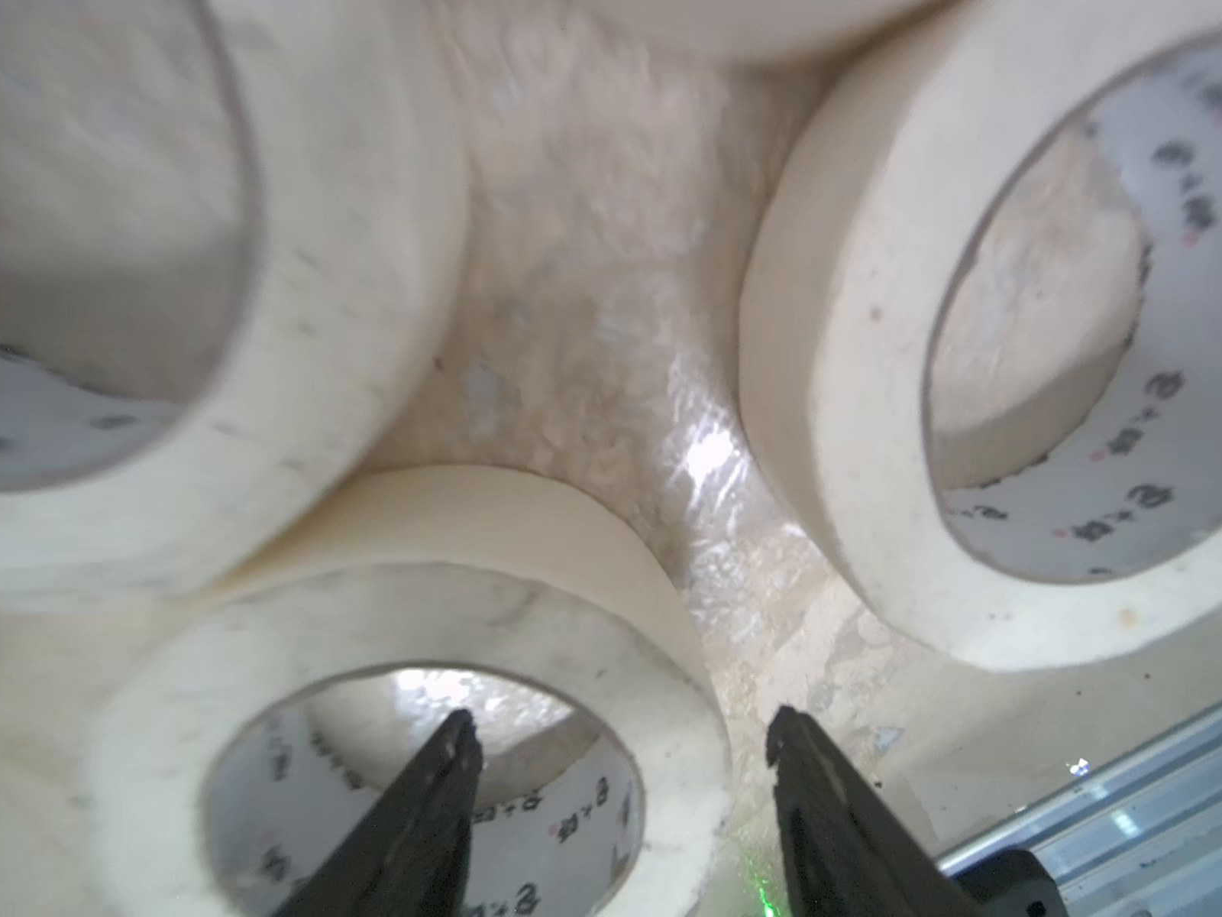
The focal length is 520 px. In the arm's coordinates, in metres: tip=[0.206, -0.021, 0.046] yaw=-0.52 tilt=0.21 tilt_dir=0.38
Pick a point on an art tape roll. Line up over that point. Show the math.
Art tape roll: at (1055, 565)
Going straight down, the gripper lands at: (635, 749)
Gap right in the image ≈ 0.084 m
Gap up in the image ≈ 0.028 m
Image right, in the arm's axes = (cos(yaw), sin(yaw)) = (cos(-0.52), sin(-0.52)) = (0.868, -0.497)
Image up, in the arm's axes = (-sin(yaw), cos(yaw)) = (0.497, 0.868)
Move = gap right × image right + gap up × image up = 0.084 × (0.868, -0.497) + 0.028 × (0.497, 0.868) = (0.087, -0.017) m
Goal = tip + move = (0.206, -0.021) + (0.087, -0.017) = (0.293, -0.038) m
Distance to move = √(0.087² + (-0.017)²) = 0.089 m
Already lined up (within 0.02 m)? 0.089 ≥ 0.02, so no
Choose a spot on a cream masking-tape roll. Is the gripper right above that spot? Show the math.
Cream masking-tape roll: at (87, 498)
Going straight down, the gripper lands at: (635, 749)
Gap right in the image ≈ -0.075 m
Gap up in the image ≈ 0.050 m
Image right, in the arm's axes = (cos(yaw), sin(yaw)) = (cos(-0.52), sin(-0.52)) = (0.868, -0.497)
Image up, in the arm's axes = (-sin(yaw), cos(yaw)) = (0.497, 0.868)
Move = gap right × image right + gap up × image up = -0.075 × (0.868, -0.497) + 0.050 × (0.497, 0.868) = (-0.040, 0.081) m
Goal = tip + move = (0.206, -0.021) + (-0.040, 0.081) = (0.166, 0.060) m
Distance to move = √((-0.040)² + 0.081²) = 0.090 m
Lined up (within 0.02 m)? 0.090 ≥ 0.02, so no
